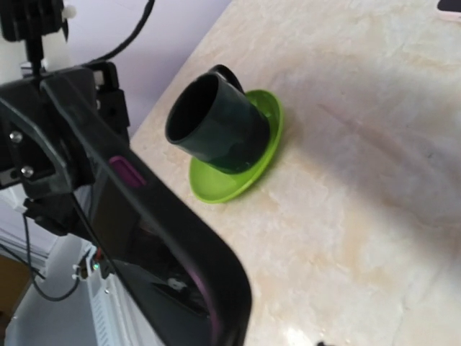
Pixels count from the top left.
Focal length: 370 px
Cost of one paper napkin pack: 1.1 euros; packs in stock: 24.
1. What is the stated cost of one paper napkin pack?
The stated cost of one paper napkin pack is 1.1 euros.
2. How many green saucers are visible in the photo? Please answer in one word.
One
3. Work out which of the thing at (126, 171) and the dark cup at (216, 126) is closer to the camera. Format: JSON
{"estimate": "thing at (126, 171)"}
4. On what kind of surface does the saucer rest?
The saucer rests on a pale, cream-coloured surface with a marbled pattern.
5. How about the dark cup at (216, 126), does it exceed 7 inches across? Format: JSON
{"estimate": false}
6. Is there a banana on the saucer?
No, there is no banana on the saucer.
